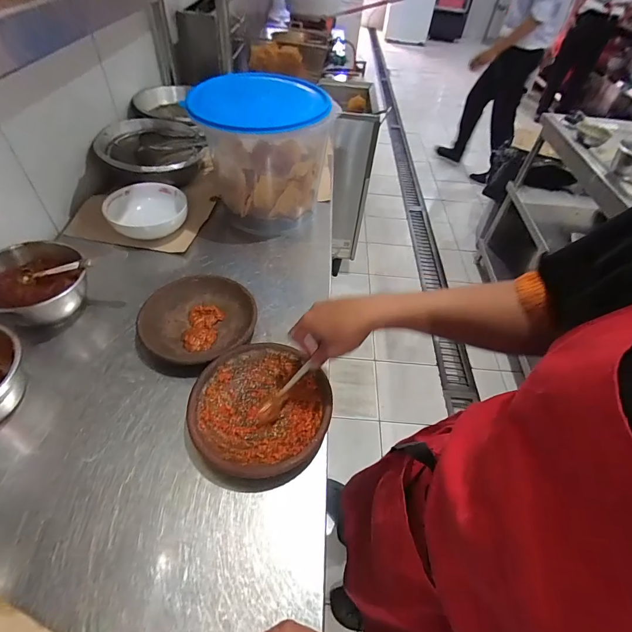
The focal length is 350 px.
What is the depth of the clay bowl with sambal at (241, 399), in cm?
52.8
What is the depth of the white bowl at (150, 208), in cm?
79.5
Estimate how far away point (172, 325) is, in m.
0.61
